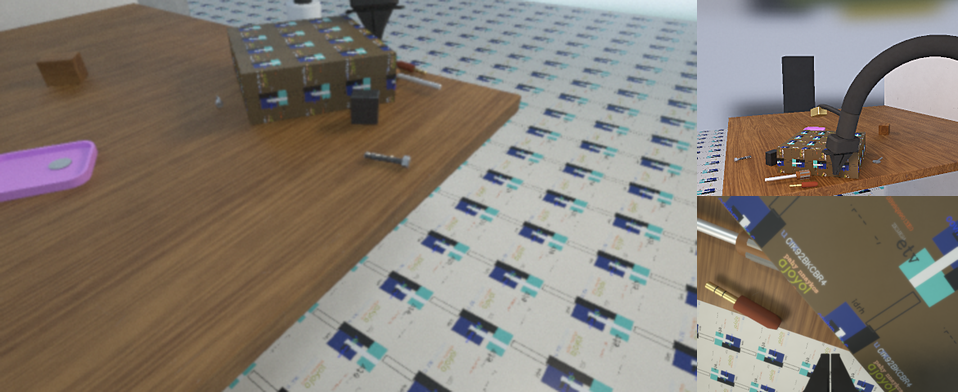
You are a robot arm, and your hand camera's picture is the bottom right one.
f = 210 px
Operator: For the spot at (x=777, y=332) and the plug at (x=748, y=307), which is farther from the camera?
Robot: the spot at (x=777, y=332)
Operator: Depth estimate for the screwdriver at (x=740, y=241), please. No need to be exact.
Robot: 14 cm
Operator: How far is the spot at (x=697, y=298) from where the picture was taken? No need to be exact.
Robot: 19 cm
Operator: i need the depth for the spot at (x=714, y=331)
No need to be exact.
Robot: 119 cm
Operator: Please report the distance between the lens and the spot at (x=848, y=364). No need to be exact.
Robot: 113 cm
